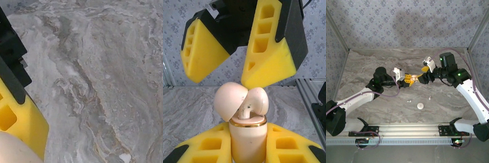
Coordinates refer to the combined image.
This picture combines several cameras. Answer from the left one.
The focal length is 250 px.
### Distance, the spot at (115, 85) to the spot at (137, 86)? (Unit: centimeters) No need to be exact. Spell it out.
four centimetres

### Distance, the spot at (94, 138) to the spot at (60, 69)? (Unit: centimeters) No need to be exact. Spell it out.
eighteen centimetres

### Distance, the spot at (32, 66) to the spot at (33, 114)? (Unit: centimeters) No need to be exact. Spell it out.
forty-five centimetres

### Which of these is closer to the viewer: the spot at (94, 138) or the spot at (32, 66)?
the spot at (94, 138)

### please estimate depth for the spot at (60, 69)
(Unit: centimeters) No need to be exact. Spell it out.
fifty-four centimetres

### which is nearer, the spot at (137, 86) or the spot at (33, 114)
the spot at (33, 114)

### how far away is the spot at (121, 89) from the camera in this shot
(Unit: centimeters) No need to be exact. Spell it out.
forty-eight centimetres

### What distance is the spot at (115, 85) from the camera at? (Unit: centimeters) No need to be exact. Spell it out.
forty-nine centimetres

